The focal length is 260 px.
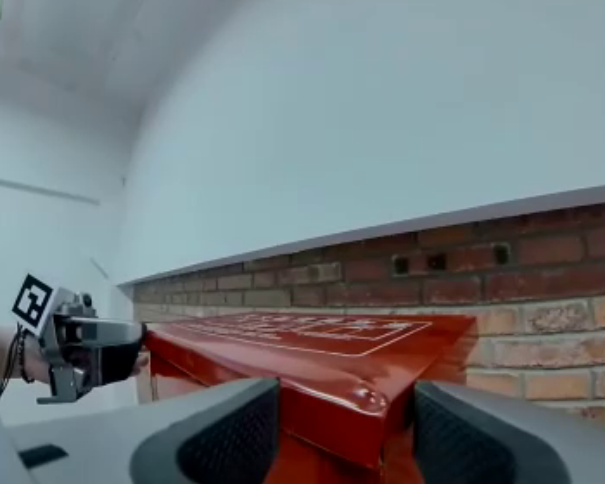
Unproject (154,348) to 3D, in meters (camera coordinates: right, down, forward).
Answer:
(-0.131, 0.091, 0.212)

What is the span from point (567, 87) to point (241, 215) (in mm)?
763

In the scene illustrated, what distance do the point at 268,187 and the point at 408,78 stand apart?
40.9cm

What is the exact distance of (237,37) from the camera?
1.028m

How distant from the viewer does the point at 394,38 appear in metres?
0.451

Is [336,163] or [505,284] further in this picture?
[336,163]

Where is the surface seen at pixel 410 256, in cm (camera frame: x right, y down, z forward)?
(21.6, 3.0, 49.4)

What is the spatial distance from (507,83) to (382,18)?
36.2 cm

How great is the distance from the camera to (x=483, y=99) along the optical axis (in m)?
0.321

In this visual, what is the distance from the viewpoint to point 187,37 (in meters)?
1.580

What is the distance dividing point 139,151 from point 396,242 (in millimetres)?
2260

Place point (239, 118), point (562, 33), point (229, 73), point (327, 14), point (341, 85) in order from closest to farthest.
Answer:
point (562, 33)
point (341, 85)
point (327, 14)
point (239, 118)
point (229, 73)

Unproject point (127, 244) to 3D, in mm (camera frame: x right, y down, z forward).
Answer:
(-1290, 19, 1806)

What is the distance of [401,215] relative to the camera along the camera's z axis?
404 millimetres

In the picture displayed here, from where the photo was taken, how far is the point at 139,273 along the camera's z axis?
146.4 cm

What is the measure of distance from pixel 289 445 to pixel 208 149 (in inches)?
40.67

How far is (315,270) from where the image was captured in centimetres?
67.1

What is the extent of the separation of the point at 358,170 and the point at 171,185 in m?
1.046

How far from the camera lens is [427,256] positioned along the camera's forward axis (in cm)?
46.9

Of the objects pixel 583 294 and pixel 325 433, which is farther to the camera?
pixel 583 294

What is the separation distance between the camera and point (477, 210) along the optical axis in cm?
32.4

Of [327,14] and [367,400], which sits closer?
[367,400]

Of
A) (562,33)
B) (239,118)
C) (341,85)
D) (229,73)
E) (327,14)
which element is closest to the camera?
(562,33)
